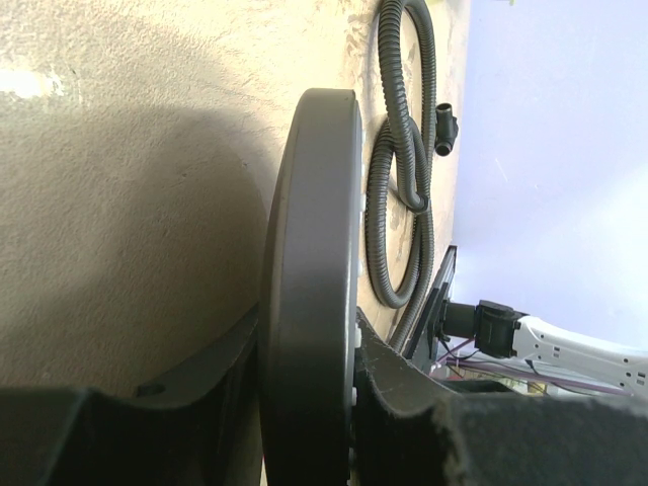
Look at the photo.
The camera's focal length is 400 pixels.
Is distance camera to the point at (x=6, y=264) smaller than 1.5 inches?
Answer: No.
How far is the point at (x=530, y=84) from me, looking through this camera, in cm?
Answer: 82.6 centimetres.
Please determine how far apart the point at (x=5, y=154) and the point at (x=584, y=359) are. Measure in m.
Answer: 0.685 metres.
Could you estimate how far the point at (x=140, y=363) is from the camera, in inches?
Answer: 4.1 inches.
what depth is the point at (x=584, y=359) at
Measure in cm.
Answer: 57.1 centimetres.
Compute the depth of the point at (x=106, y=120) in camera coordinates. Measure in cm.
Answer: 8.9 centimetres.
